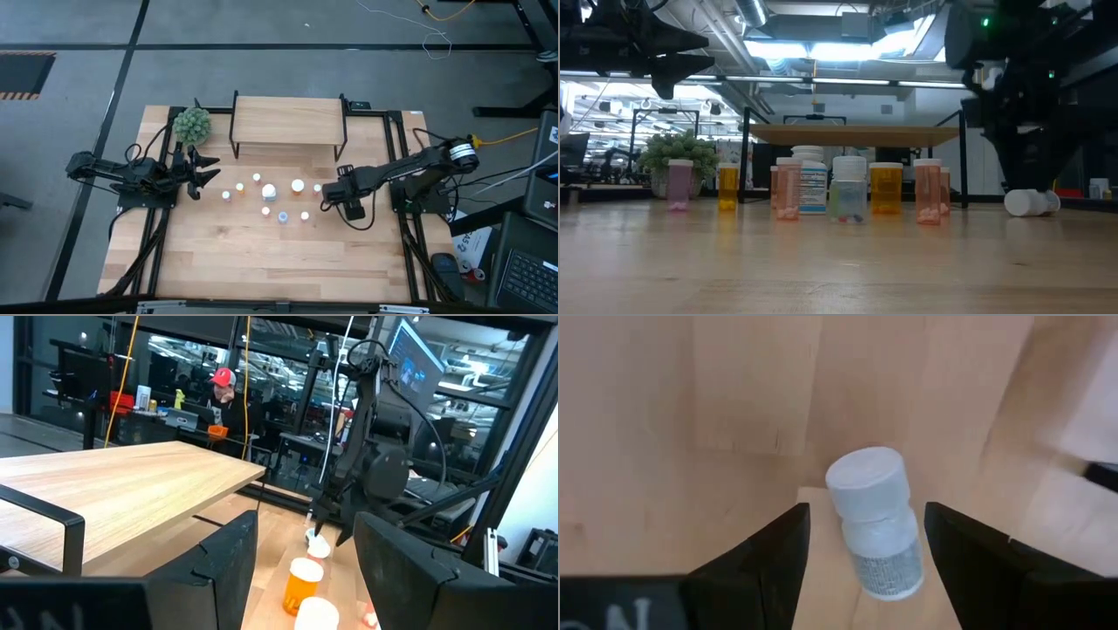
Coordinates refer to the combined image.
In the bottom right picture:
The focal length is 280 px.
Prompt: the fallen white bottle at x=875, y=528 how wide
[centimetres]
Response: I'd estimate 3.1 cm.

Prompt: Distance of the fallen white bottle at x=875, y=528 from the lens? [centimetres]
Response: I'd say 11.3 cm.

